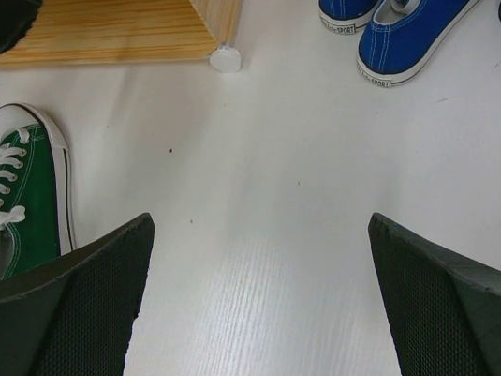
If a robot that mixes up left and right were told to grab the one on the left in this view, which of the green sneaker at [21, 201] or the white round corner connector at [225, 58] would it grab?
the white round corner connector

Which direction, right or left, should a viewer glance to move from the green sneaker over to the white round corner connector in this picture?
right

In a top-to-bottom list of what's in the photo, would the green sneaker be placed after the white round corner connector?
yes

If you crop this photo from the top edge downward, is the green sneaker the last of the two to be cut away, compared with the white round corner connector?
yes

